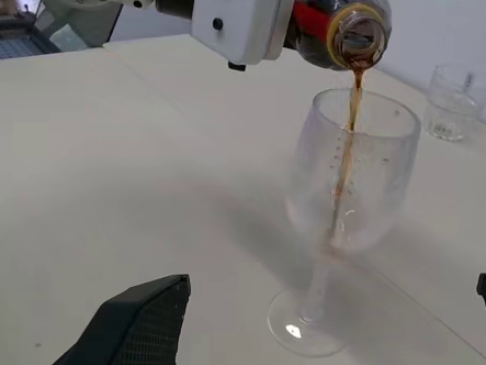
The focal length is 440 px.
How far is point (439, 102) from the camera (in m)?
0.613
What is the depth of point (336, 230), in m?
0.260
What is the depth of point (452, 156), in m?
0.596
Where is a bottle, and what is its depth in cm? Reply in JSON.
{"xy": [341, 20], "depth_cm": 21.7}
